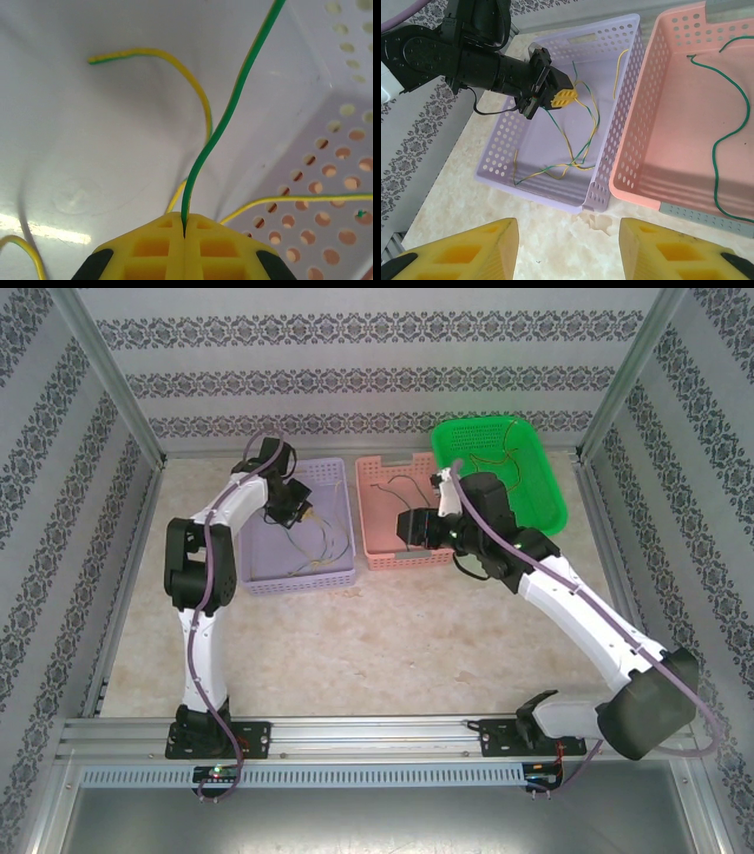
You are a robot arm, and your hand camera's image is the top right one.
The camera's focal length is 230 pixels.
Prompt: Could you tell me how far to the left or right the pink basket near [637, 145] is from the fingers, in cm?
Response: right: 10.2cm

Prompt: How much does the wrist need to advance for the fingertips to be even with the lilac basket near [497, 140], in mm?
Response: 355mm

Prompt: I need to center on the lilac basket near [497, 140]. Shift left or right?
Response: left

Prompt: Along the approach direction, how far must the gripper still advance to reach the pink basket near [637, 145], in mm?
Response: 227mm

